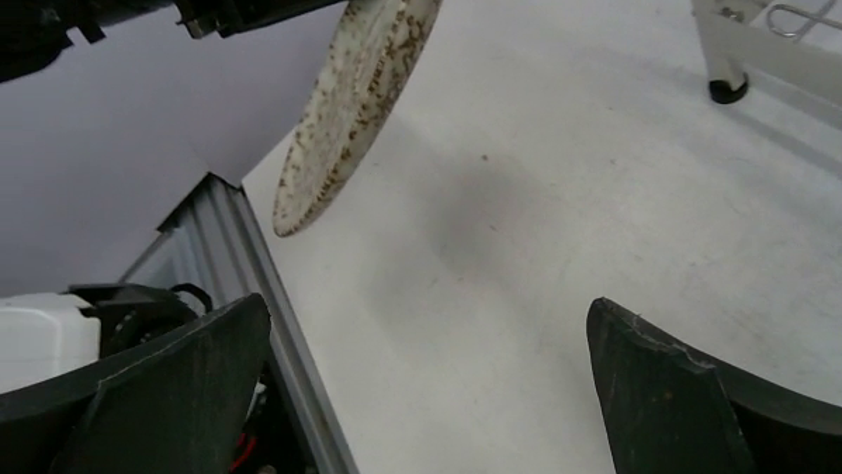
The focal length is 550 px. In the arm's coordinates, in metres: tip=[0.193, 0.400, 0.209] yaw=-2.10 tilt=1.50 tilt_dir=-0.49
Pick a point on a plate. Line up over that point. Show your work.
Plate: pixel (335, 107)
Spot straight below the gripper: (630, 461)
Error right in the picture ≈ -0.077 m
Error up in the picture ≈ 0.151 m
Picture right, in the arm's axes = (cos(yaw), sin(yaw)) = (cos(-2.10), sin(-2.10)) = (-0.505, -0.863)
Picture up, in the arm's axes = (-sin(yaw), cos(yaw)) = (0.863, -0.505)
Move = error right × picture right + error up × picture up = -0.077 × (-0.505, -0.863) + 0.151 × (0.863, -0.505) = (0.169, -0.010) m
New position = tip + move = (0.193, 0.400) + (0.169, -0.010) = (0.362, 0.390) m
Distance to move = √(0.169² + (-0.010)²) = 0.169 m
Lined up to begin with (within 0.02 m)? 0.169 ≥ 0.02, so no
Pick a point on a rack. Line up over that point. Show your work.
Rack: pixel (748, 30)
Spot straight below the gripper: (630, 461)
Error right in the picture ≈ 0.117 m
Error up in the picture ≈ 0.177 m
Picture right, in the arm's axes = (cos(yaw), sin(yaw)) = (cos(-2.10), sin(-2.10)) = (-0.505, -0.863)
Picture up, in the arm's axes = (-sin(yaw), cos(yaw)) = (0.863, -0.505)
Move = error right × picture right + error up × picture up = 0.117 × (-0.505, -0.863) + 0.177 × (0.863, -0.505) = (0.094, -0.190) m
New position = tip + move = (0.193, 0.400) + (0.094, -0.190) = (0.287, 0.210) m
Distance to move = √(0.094² + (-0.190)²) = 0.212 m
Lined up to begin with (within 0.02 m)? 0.212 ≥ 0.02, so no
